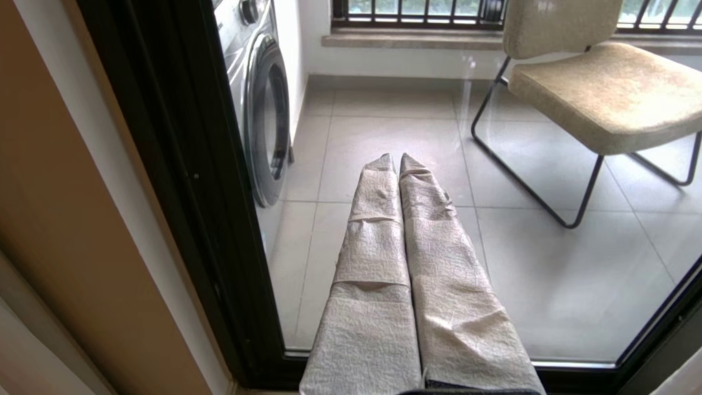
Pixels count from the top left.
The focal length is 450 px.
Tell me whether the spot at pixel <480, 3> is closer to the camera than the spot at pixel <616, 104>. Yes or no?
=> no
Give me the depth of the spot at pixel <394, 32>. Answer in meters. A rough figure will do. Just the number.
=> 1.8
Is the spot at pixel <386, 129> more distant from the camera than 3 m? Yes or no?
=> no
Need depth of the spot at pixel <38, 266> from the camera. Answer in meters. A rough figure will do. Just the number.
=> 0.6
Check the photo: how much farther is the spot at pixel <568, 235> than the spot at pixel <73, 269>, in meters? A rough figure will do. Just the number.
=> 0.8
